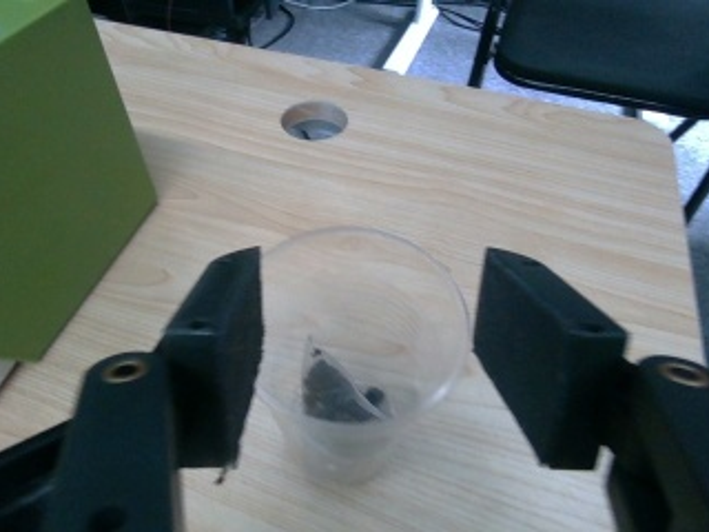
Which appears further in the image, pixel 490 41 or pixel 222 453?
pixel 490 41

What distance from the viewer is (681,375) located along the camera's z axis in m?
0.070

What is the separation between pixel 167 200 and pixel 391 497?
216mm

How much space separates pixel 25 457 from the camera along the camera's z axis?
0.061 meters

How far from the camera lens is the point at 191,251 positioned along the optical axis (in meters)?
0.275

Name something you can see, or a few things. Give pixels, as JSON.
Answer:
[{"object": "clear plastic cup", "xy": [357, 333]}, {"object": "dark tea bag", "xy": [335, 389]}]

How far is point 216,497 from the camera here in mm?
194

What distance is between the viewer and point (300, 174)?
1.053 ft

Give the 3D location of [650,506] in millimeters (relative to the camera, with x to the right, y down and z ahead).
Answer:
(39, 32, 66)

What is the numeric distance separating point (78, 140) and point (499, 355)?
21.3cm

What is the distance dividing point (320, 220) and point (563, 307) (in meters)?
0.224

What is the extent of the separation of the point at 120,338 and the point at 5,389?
0.055 meters

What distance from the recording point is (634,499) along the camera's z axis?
0.068 meters

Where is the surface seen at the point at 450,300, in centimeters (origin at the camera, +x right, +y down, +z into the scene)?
(2.7, 1.0, 13.9)

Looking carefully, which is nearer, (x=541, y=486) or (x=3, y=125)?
(x=3, y=125)

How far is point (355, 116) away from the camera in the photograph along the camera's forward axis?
36.4 centimetres

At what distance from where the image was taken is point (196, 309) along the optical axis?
7.7 centimetres

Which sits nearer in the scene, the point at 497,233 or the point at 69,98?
the point at 69,98
